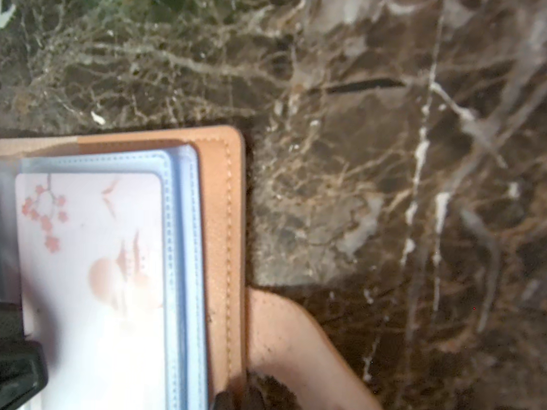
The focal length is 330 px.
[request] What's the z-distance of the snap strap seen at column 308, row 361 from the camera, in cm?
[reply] 8.6 centimeters
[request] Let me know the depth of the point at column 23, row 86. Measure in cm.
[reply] 11.2 centimeters
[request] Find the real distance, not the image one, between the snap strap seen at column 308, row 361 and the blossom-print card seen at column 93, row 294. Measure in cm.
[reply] 6.4 centimeters
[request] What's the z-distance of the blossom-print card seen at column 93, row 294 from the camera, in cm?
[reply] 9.3 centimeters
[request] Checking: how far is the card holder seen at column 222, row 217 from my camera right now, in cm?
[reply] 8.8 centimeters
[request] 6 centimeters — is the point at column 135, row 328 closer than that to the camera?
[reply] nope
